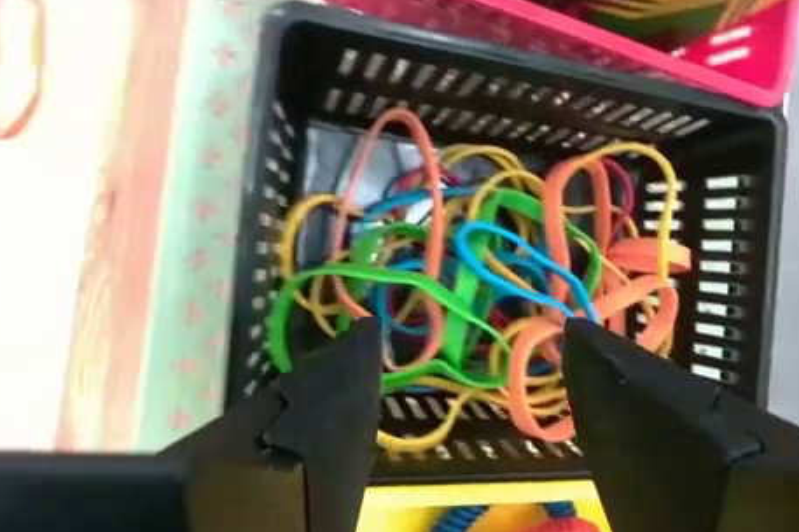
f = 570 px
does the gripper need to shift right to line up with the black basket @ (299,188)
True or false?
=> False.
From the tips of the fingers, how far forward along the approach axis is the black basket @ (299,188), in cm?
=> 7.4 cm ahead.
